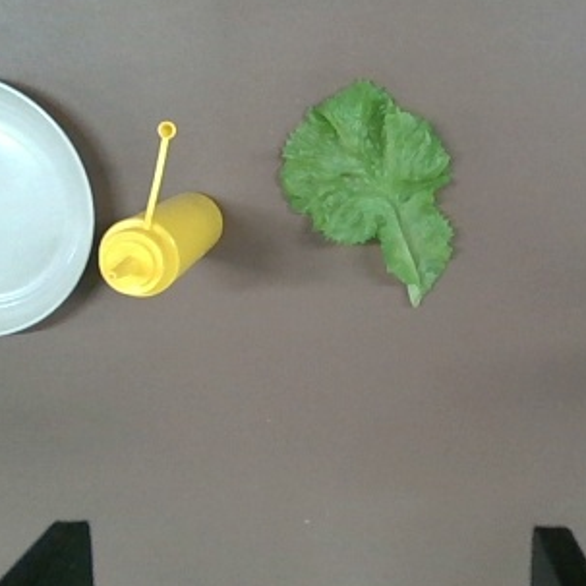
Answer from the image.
The estimated depth of the lettuce leaf from the camera is 55 cm.
The lettuce leaf is approximately 14 cm in width.
The range from the camera to the yellow plastic squeeze bottle is 43 cm.
